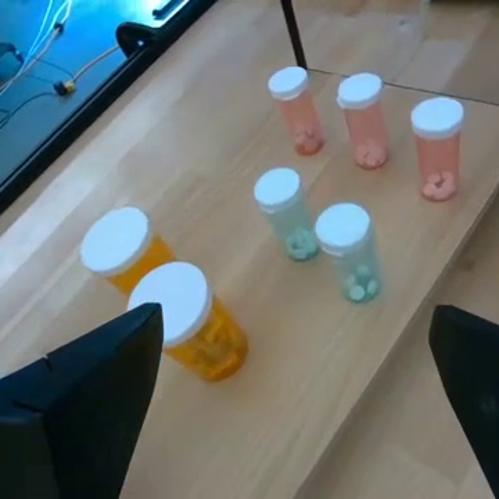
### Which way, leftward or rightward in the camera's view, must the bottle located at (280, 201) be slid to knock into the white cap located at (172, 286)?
leftward

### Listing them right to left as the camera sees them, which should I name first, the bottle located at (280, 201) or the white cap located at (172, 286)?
the bottle

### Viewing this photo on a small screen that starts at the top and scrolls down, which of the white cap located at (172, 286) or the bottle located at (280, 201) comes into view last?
the white cap

